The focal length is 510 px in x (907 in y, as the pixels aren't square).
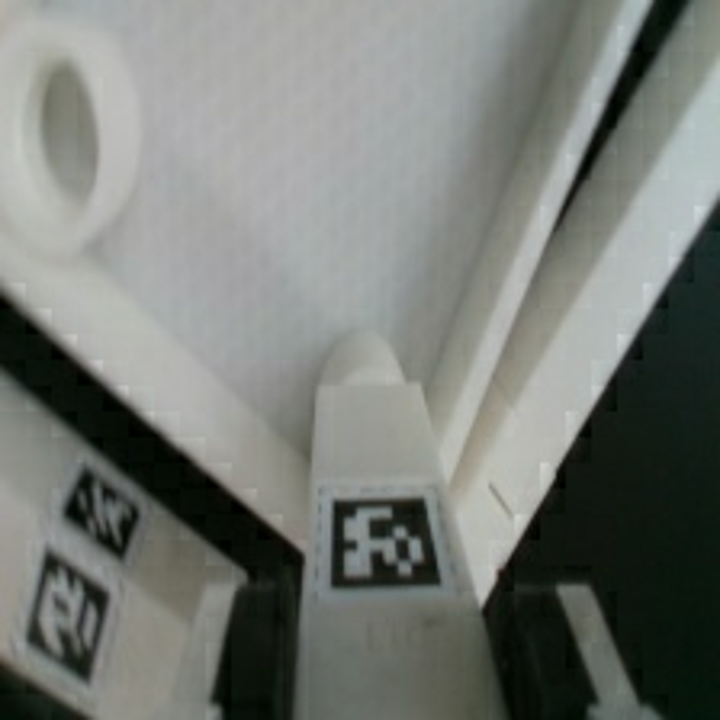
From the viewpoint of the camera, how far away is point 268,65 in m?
0.162

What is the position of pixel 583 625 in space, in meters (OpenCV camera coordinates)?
(0.031, 0.021, 0.071)

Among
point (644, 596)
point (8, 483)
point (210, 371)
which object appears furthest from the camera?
point (644, 596)

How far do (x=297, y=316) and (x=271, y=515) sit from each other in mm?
40

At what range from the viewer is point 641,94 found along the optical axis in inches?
6.76

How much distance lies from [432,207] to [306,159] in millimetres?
44

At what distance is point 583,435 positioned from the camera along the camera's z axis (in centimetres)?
19.9

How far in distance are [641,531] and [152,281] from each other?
0.196 metres

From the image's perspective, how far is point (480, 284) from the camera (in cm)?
17.2

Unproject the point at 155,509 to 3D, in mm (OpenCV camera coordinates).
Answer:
(-75, 31, 183)

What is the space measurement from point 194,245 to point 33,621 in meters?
0.081

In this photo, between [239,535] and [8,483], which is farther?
[239,535]

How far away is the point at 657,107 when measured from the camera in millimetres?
163

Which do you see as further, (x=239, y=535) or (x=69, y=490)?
(x=239, y=535)

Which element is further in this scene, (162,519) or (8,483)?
(162,519)

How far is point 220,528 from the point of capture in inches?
7.48

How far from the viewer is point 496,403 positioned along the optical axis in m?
0.171

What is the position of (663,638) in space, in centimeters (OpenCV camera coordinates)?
(12.8, 6.9, 21.9)

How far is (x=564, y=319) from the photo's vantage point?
0.161 metres

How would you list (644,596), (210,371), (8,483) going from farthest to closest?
(644,596), (210,371), (8,483)

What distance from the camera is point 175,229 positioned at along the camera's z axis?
16.8cm

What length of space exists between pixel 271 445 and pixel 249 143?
0.058 metres
